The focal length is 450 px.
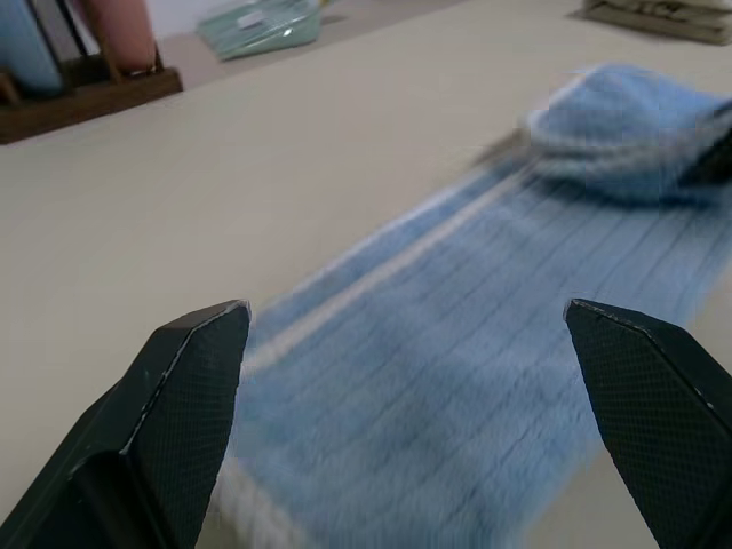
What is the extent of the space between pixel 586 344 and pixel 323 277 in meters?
0.119

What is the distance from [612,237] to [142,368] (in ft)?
0.666

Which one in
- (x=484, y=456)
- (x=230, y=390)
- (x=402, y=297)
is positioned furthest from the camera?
(x=402, y=297)

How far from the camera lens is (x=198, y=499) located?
7.2 cm

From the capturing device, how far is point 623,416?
80 millimetres

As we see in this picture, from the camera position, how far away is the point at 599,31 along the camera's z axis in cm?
45.2

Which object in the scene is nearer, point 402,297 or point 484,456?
point 484,456

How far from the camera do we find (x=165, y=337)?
0.074 m

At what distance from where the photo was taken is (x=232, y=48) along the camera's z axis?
47.8cm

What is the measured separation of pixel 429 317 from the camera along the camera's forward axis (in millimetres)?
172

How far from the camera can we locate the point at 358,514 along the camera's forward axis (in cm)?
11.9

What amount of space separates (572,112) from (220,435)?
0.253 metres

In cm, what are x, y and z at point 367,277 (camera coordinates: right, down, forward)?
(0.0, 0.1, 19.1)

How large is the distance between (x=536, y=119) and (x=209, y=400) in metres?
0.248

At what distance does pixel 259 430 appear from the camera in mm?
138

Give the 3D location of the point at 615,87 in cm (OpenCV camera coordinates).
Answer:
(14.1, -10.7, 25.5)

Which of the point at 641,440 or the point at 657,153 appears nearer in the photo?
the point at 641,440

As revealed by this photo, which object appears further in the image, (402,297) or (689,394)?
(402,297)

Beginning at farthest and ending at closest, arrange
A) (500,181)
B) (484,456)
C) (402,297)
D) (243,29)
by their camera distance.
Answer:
(243,29) → (500,181) → (402,297) → (484,456)

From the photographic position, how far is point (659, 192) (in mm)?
220

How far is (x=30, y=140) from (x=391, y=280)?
33.8cm

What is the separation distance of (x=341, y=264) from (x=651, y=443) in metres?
0.144

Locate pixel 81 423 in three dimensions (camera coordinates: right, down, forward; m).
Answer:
(-0.039, 0.020, 0.060)
